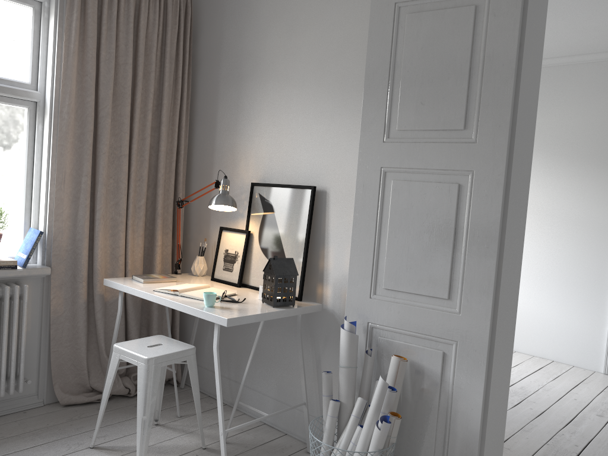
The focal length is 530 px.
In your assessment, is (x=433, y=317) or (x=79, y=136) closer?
(x=433, y=317)

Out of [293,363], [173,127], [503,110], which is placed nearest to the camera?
[503,110]

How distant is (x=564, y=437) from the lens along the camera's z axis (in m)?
3.19

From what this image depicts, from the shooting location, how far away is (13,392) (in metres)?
2.84

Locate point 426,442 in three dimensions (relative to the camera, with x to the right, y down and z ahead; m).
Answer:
(0.53, 0.94, 2.29)

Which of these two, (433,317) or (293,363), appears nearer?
(433,317)

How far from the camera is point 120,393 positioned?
322 cm

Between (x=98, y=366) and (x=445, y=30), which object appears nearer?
(x=445, y=30)

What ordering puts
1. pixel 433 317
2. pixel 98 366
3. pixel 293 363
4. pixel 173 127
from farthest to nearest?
pixel 173 127 > pixel 98 366 > pixel 293 363 > pixel 433 317

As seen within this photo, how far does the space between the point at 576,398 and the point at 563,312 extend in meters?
1.10

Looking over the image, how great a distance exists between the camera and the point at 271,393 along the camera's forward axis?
305 cm

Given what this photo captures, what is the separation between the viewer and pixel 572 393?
4.00 meters

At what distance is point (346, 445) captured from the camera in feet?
7.27

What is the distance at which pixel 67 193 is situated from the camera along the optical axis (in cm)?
300

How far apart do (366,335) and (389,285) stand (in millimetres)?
265

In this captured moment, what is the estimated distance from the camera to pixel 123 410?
10.1ft

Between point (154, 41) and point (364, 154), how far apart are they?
169 centimetres

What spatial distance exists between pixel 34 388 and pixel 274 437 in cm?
143

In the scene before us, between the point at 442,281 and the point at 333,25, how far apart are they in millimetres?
1461

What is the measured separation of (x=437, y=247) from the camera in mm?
2260

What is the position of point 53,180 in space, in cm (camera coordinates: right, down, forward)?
(-143, -26, 301)

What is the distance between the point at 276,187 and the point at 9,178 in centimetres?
150

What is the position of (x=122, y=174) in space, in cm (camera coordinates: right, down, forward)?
(-110, -31, 318)
